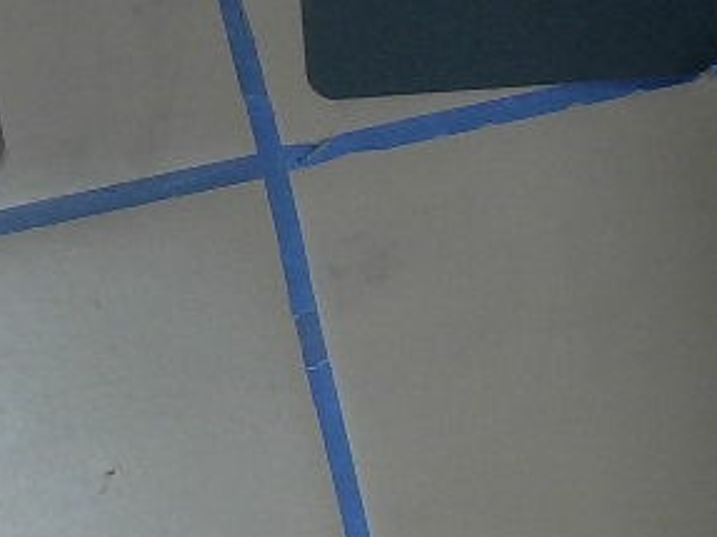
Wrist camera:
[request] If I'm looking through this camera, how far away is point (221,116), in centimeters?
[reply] Approximately 46.5cm
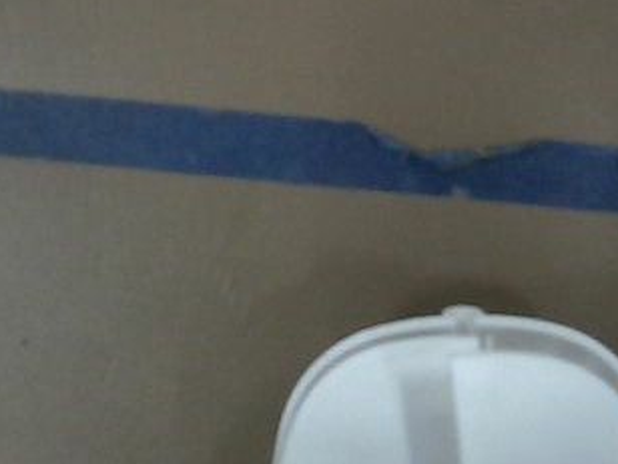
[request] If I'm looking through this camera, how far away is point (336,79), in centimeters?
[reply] Approximately 13.5cm
